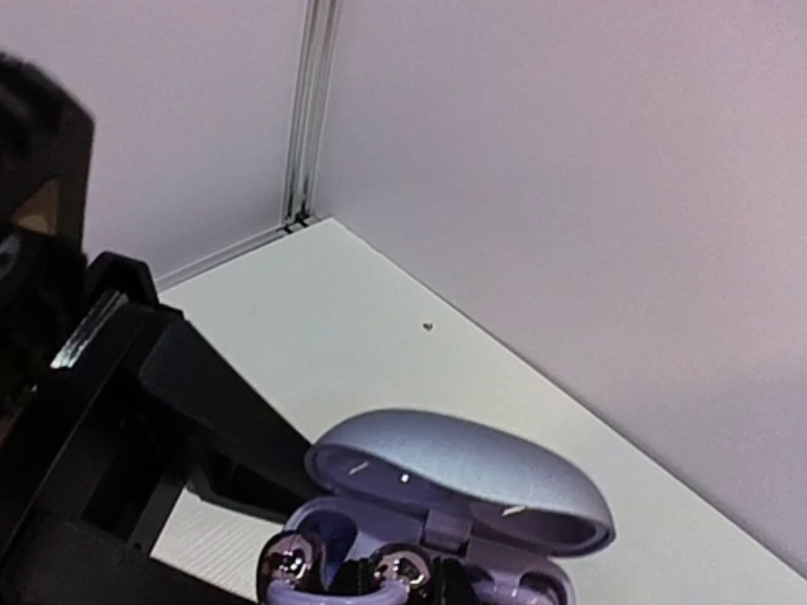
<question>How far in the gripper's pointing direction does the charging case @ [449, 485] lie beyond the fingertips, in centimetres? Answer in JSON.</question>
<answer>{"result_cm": 1.1}</answer>
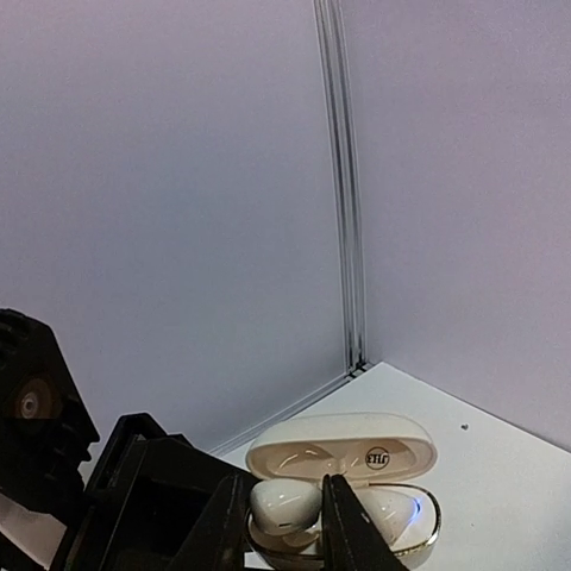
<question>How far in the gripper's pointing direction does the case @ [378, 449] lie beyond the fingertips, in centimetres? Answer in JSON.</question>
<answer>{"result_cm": 1.4}</answer>
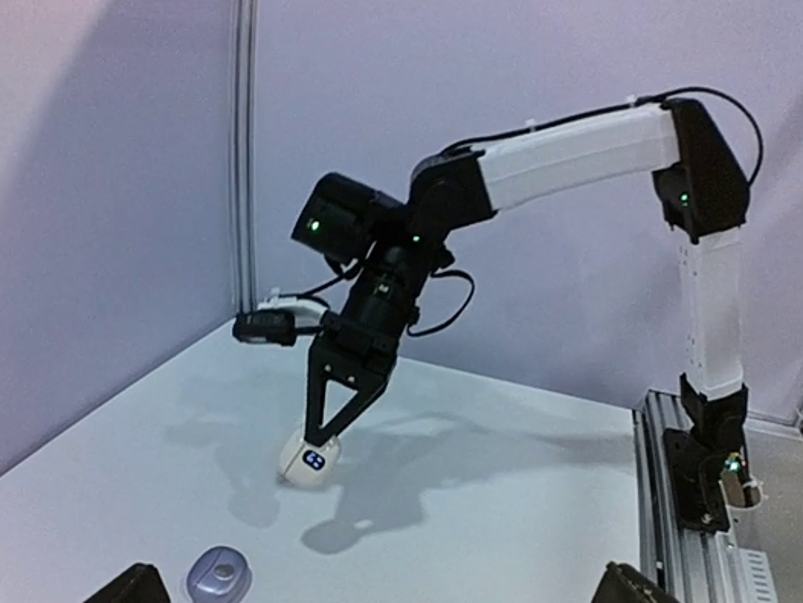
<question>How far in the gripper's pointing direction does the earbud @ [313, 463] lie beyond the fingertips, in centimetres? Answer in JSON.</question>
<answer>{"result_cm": 28.7}</answer>
